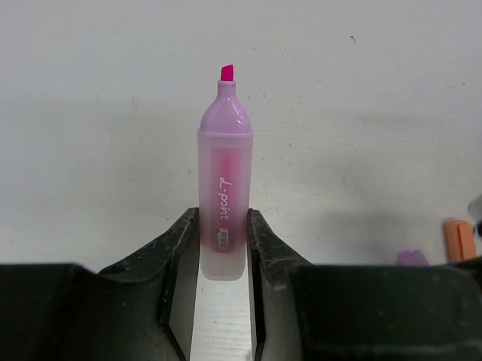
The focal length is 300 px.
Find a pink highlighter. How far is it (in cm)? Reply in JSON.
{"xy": [224, 133], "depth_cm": 12.2}
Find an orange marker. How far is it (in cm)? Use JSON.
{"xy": [459, 231], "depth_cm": 30.9}
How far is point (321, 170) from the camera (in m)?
0.323
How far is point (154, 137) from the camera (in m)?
0.309
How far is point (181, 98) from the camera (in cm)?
32.0
